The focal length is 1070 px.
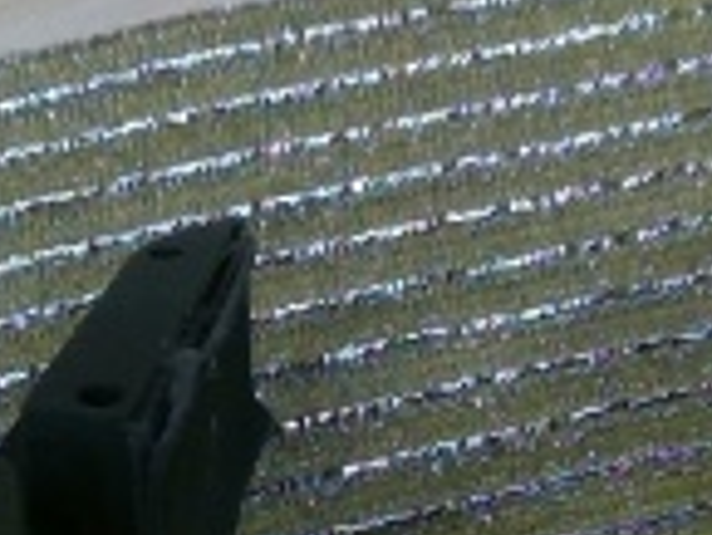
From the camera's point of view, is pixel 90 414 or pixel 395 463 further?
pixel 395 463

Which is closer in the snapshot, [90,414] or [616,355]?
[90,414]

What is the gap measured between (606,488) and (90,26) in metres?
0.091

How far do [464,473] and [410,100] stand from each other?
0.048m

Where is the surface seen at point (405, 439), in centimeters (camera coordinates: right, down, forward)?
(0.6, 2.1, 12.9)

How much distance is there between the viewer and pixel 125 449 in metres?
0.070

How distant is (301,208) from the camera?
0.446ft

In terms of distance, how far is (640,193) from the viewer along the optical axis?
0.439ft

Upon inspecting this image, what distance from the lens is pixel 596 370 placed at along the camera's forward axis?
0.425 ft

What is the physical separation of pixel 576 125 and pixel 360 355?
41mm

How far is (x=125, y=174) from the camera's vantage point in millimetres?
139

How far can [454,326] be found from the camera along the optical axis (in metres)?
0.132

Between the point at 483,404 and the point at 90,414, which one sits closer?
the point at 90,414

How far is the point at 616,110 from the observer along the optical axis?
5.36 inches

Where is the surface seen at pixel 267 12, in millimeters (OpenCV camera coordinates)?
(-12, -34, 143)

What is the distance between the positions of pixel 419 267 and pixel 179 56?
4.3 centimetres

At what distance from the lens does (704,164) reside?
13.4cm

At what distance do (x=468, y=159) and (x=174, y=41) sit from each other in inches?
1.67

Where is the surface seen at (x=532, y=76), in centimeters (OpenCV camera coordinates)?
(2.3, -2.5, 13.8)

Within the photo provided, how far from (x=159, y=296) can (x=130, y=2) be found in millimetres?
74

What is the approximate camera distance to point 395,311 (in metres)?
0.133
